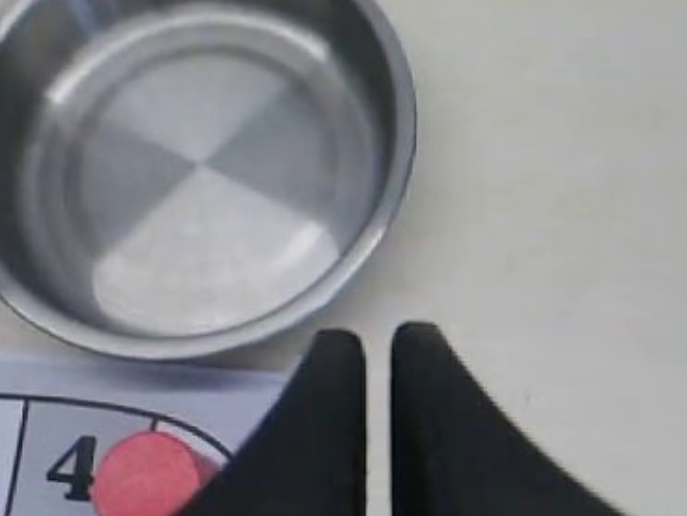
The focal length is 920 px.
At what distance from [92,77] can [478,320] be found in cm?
19.4

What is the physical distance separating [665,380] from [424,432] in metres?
0.290

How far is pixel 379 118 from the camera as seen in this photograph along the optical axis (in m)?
0.367

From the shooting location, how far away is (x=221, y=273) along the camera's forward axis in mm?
372

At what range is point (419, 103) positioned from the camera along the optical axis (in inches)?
15.35

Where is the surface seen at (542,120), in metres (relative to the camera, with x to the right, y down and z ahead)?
(0.084, -0.058, 0.385)

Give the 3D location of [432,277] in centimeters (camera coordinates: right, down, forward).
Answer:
(3.5, 0.8, 36.9)

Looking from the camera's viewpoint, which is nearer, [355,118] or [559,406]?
[559,406]

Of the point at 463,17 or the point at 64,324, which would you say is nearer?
the point at 64,324

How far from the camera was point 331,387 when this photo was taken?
3.83 inches

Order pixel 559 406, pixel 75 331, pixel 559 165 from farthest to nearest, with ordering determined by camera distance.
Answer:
pixel 559 165 > pixel 559 406 > pixel 75 331

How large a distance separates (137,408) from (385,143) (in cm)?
14.1

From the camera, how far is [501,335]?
14.21 inches

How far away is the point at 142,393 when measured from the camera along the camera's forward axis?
0.361 meters

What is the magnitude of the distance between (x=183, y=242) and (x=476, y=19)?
160mm

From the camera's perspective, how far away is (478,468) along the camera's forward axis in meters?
0.081

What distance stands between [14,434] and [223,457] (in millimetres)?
81

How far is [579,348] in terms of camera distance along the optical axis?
35.8cm

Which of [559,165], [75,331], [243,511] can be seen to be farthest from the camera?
[559,165]

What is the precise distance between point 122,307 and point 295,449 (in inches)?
11.72

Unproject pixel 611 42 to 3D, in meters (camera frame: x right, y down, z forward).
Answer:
(0.116, -0.093, 0.393)

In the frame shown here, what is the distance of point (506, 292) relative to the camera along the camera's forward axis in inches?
14.40
